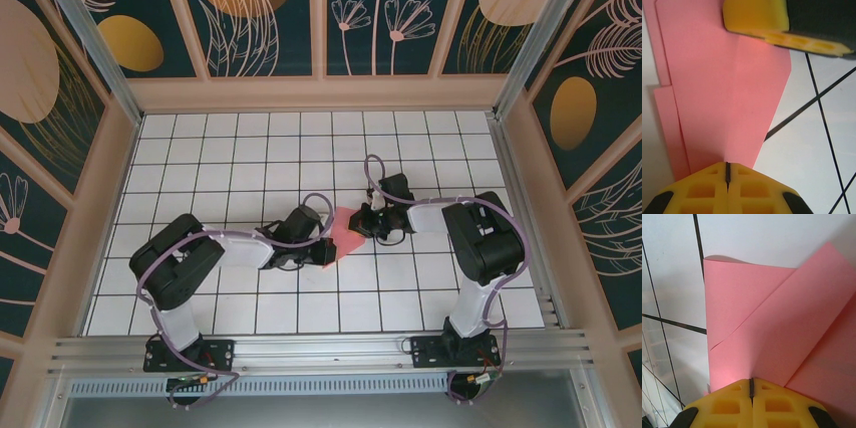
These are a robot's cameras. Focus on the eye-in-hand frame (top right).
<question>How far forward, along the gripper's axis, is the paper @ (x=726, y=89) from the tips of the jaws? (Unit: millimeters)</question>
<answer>25mm.</answer>
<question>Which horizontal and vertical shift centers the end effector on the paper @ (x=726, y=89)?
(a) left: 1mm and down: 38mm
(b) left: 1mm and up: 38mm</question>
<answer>(b)</answer>
